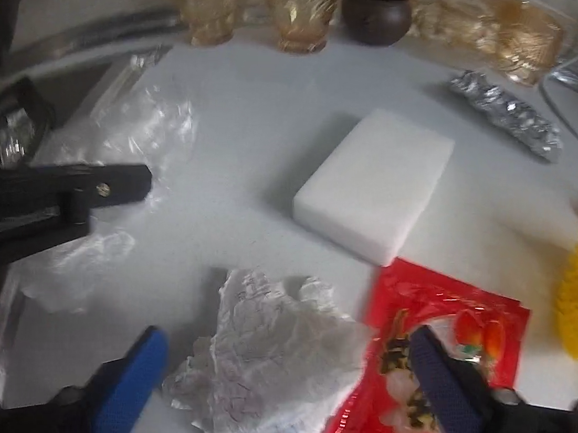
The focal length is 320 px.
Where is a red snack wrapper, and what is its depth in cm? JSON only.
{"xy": [393, 414], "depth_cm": 12.5}
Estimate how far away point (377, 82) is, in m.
0.247
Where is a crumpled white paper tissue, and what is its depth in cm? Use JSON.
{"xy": [267, 364], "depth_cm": 11.8}
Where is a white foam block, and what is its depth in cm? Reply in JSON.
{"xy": [377, 185], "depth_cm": 16.8}
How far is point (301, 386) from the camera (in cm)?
10.9
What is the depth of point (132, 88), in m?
0.260
